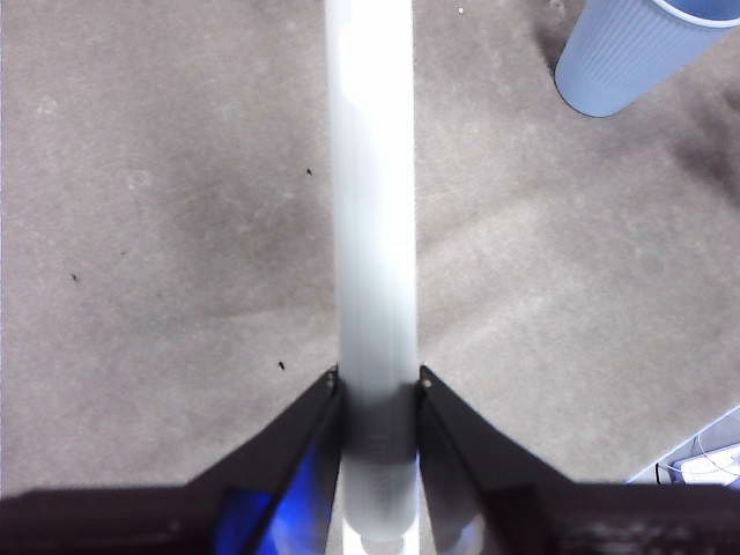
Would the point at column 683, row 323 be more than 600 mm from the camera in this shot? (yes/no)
no
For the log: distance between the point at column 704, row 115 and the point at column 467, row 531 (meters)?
roughly 0.409 m
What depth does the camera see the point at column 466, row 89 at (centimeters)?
roughly 36.5 cm
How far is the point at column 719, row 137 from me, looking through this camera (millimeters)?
roughly 383 mm
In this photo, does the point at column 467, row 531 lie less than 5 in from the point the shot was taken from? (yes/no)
yes
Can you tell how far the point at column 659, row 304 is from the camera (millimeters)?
roughly 341 mm
